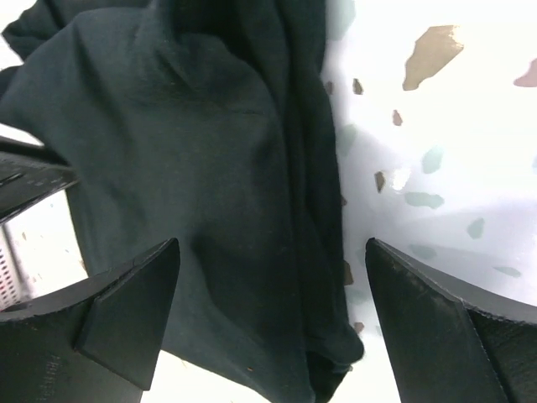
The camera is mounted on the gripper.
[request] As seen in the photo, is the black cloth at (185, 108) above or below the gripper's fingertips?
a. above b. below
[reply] a
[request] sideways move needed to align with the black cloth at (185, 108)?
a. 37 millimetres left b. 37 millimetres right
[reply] a
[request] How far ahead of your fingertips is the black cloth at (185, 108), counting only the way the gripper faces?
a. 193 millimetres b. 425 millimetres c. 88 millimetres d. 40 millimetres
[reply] d
